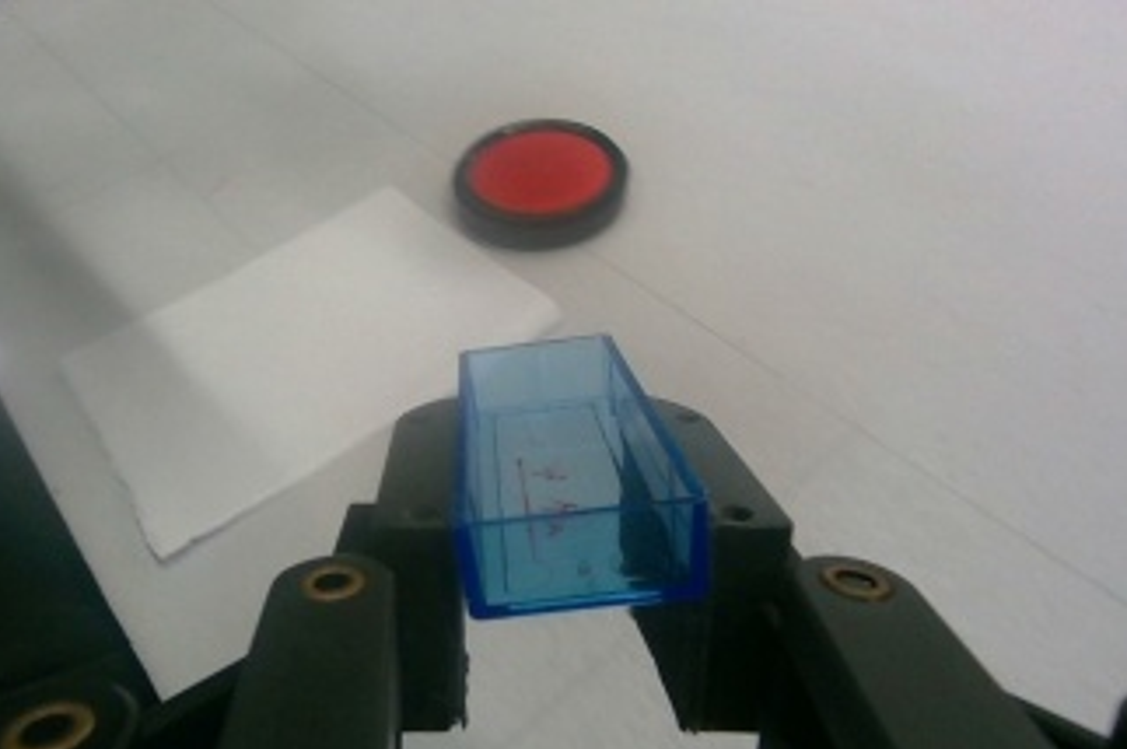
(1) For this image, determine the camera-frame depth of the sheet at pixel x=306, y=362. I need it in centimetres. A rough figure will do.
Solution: 27
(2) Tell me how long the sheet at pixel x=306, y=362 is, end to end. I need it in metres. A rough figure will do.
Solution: 0.15
